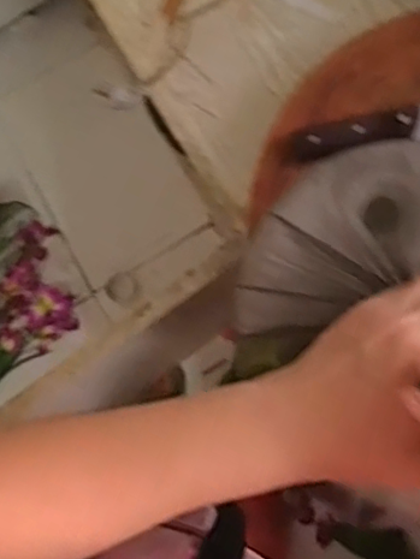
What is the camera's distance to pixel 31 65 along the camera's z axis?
1.418m

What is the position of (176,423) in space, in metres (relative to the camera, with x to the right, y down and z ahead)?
(-0.017, 0.072, 0.371)

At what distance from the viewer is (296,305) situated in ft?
1.495

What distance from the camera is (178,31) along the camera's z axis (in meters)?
0.731

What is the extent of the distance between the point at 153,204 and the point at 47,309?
276mm

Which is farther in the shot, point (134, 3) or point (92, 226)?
point (92, 226)

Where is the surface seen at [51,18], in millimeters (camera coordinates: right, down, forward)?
(-341, -558, 1395)

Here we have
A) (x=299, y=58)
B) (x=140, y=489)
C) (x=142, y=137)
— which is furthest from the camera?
(x=142, y=137)

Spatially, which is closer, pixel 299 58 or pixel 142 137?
pixel 299 58

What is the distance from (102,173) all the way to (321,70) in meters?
0.798

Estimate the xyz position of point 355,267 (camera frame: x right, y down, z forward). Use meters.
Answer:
(0.097, -0.009, 0.451)

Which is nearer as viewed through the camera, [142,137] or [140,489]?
[140,489]

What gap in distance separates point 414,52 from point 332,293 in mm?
309

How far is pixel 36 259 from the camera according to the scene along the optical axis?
139.3 cm

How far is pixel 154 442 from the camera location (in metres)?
0.371

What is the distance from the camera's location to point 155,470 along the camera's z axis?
367 millimetres

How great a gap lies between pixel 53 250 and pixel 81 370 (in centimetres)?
71.6

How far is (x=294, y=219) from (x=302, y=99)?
212mm

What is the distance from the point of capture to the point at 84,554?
0.373 metres

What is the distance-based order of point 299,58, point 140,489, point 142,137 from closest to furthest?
1. point 140,489
2. point 299,58
3. point 142,137

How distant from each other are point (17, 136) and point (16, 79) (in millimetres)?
145

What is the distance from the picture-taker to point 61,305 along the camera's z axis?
4.229 ft

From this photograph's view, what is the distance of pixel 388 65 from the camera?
2.055ft
